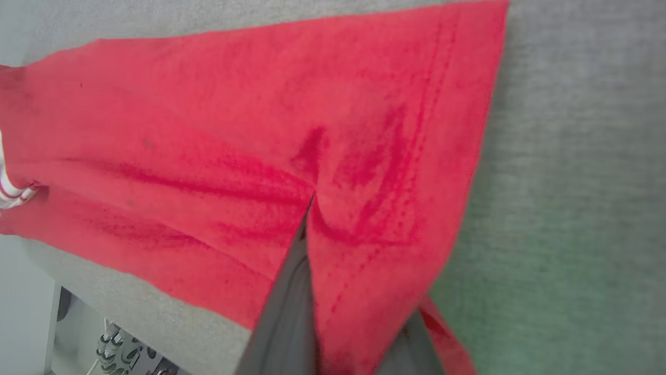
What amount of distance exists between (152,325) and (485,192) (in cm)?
20.2

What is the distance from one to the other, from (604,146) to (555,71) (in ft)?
0.082

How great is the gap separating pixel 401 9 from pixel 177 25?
124 mm

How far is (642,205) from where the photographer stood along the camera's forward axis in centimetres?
7.4

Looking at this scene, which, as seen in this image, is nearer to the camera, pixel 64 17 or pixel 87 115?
pixel 87 115

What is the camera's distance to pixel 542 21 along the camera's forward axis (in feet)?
0.269

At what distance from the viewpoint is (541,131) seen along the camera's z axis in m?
0.083

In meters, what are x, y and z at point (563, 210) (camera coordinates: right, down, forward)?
(0.066, 0.007, 0.081)

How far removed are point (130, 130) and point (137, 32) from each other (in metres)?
0.063

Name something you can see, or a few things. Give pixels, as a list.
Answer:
- garment [224, 133]

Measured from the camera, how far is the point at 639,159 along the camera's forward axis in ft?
0.241

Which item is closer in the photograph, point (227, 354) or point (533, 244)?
point (533, 244)

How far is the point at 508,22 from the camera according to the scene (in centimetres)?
8.5

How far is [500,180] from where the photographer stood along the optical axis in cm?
8.8

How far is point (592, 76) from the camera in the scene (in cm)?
7.7

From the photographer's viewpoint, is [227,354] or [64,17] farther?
[64,17]

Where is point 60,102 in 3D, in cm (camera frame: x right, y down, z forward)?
(-19.6, -6.1, 20.2)

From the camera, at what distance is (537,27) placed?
0.083m
